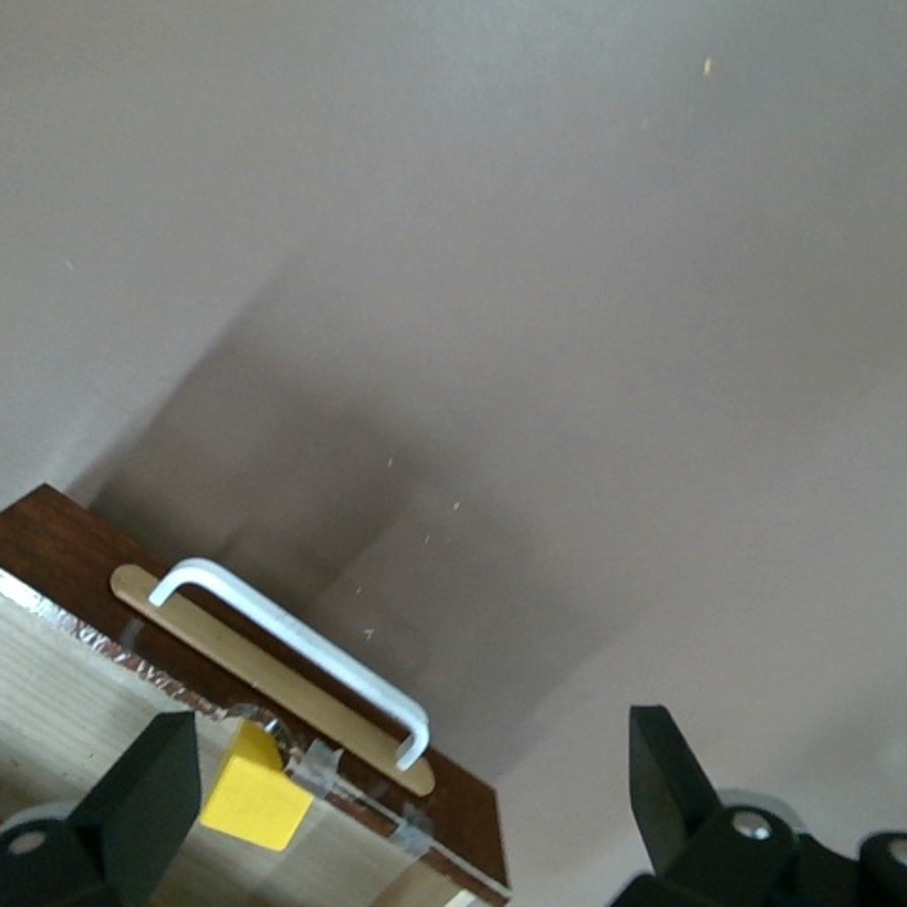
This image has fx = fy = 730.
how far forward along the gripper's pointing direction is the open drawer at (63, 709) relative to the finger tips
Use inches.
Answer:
9 inches along the approach axis.
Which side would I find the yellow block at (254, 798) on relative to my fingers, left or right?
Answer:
Going by the photo, left.
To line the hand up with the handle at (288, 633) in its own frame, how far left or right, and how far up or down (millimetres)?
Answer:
The sideways and vertical offset from the gripper's axis to the handle at (288, 633) is 76 millimetres left and 54 millimetres down.
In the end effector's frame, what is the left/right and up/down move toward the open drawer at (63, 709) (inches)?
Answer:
The in-plane displacement from the gripper axis to the open drawer at (63, 709) amounts to 8 inches left and 4 inches down.
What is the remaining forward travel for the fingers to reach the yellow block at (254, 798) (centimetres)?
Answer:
Roughly 20 centimetres.
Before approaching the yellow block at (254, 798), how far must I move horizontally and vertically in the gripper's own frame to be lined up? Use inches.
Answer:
The gripper should go 4 inches left and 6 inches down.
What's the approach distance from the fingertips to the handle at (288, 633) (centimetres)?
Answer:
About 20 centimetres, forward only.
